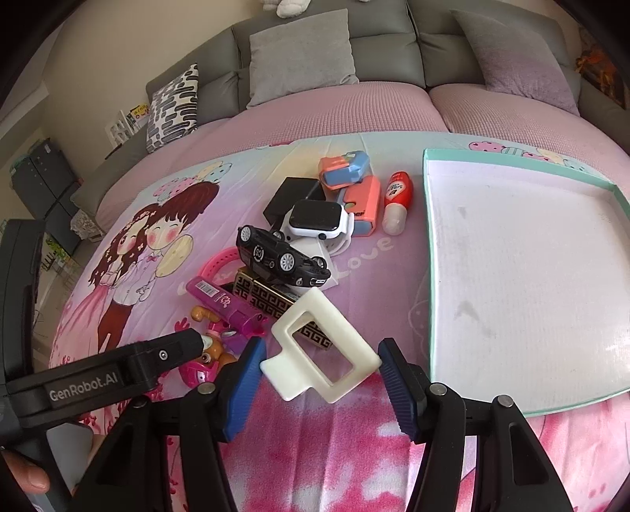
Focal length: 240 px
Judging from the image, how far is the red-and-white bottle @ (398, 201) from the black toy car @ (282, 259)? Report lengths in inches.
4.6 in
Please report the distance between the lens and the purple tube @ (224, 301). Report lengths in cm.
16.0 cm
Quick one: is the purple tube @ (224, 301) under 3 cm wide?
yes
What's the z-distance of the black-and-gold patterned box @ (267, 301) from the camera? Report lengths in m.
0.156 m
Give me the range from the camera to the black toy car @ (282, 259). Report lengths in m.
0.139 m
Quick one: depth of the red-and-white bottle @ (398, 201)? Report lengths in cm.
19.1 cm
